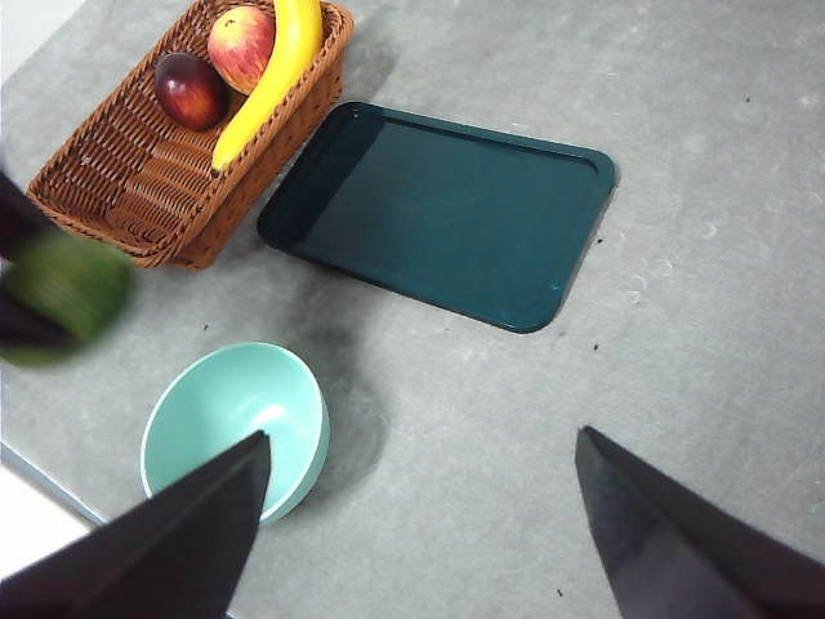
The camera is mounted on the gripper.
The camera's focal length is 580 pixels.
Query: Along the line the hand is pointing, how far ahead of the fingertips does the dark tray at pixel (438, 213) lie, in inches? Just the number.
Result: 14.0
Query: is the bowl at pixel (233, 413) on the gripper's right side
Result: No.
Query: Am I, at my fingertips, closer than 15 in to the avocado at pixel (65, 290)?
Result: Yes.
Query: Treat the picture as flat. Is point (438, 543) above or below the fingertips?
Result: Below.
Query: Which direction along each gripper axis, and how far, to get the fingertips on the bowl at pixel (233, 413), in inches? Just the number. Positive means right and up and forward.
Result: -5.4, -5.9, 10.2
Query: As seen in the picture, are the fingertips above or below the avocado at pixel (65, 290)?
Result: Below.
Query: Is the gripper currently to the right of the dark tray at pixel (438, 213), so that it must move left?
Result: No.
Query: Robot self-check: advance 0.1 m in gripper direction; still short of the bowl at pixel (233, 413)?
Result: Yes.
